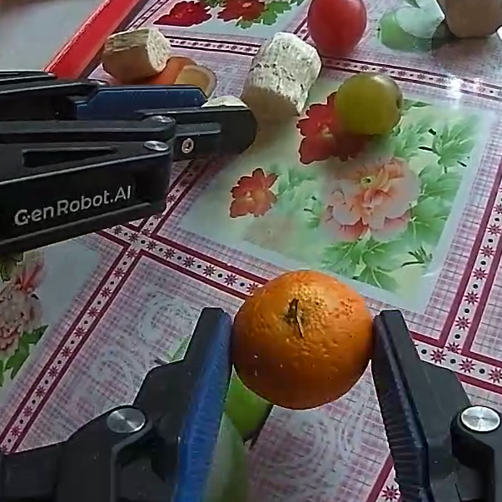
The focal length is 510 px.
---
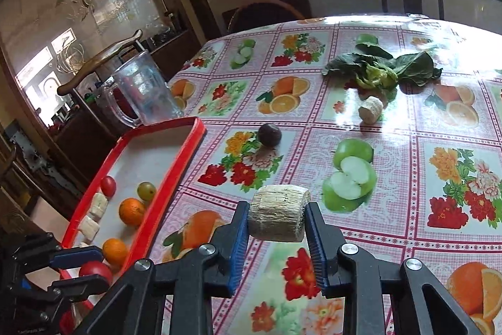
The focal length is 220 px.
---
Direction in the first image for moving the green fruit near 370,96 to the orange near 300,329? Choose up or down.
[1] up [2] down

2

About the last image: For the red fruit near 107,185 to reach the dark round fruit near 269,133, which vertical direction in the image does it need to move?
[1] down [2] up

2

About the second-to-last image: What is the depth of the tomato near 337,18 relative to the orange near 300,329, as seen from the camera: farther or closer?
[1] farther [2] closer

1

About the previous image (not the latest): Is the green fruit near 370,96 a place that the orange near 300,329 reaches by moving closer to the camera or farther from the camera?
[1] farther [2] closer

1

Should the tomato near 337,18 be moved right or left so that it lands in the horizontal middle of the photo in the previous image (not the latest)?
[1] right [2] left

2

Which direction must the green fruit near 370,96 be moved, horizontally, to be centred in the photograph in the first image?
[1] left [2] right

1

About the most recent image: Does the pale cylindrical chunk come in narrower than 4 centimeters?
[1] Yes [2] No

1

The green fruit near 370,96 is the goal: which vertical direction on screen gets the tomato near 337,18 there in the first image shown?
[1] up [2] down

2

